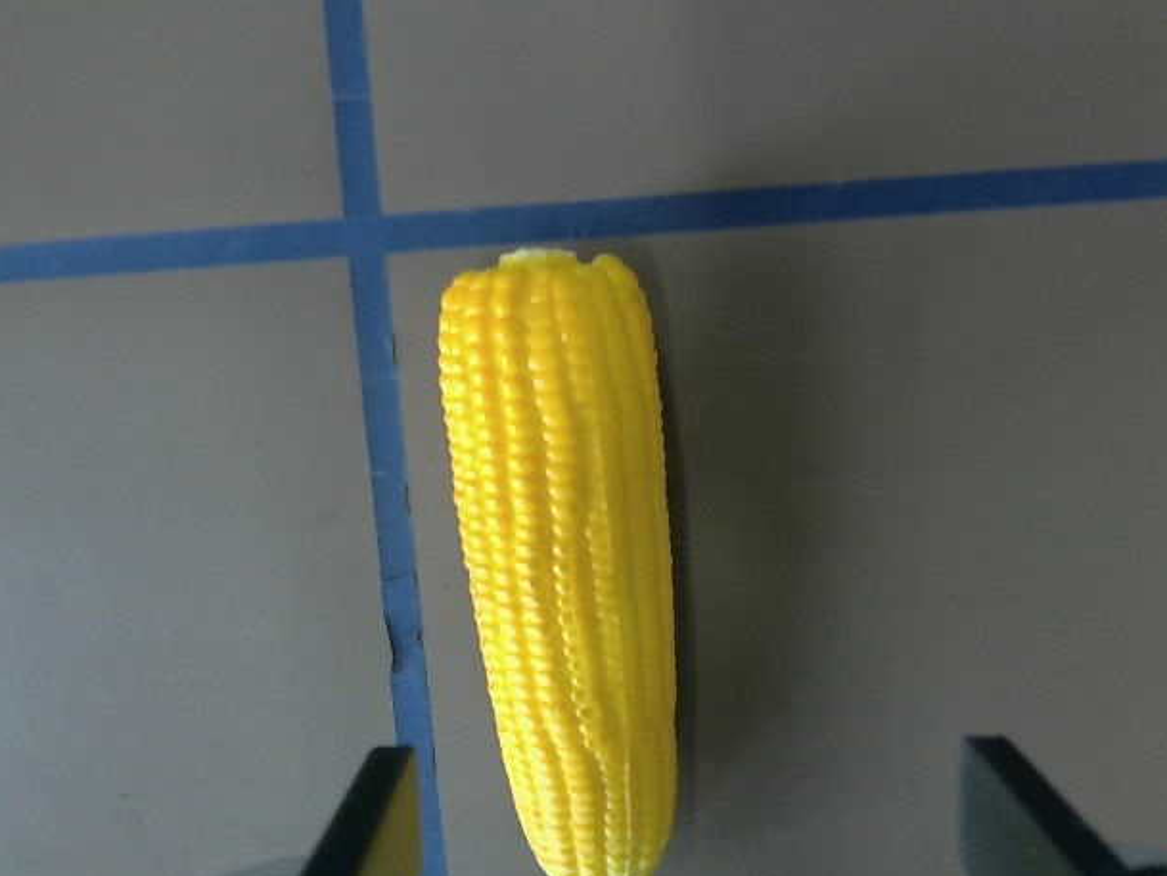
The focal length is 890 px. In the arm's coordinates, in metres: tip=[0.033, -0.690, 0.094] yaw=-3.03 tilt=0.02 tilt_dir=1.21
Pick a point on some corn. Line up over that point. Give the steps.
Corn: pixel (550, 382)
Going straight down, the gripper lands at: (665, 653)
Offset right in the picture ≈ -0.026 m
Offset up in the picture ≈ 0.066 m
Picture right, in the arm's axes = (cos(yaw), sin(yaw)) = (cos(-3.03), sin(-3.03)) = (-0.994, -0.111)
Picture up, in the arm's axes = (-sin(yaw), cos(yaw)) = (0.111, -0.994)
Move = offset right × picture right + offset up × picture up = -0.026 × (-0.994, -0.111) + 0.066 × (0.111, -0.994) = (0.033, -0.063) m
Goal = tip + move = (0.033, -0.690) + (0.033, -0.063) = (0.066, -0.753) m
Length of the move = √(0.033² + (-0.063)²) = 0.071 m
Lined up before moving (within 0.02 m)? 0.071 ≥ 0.02, so no
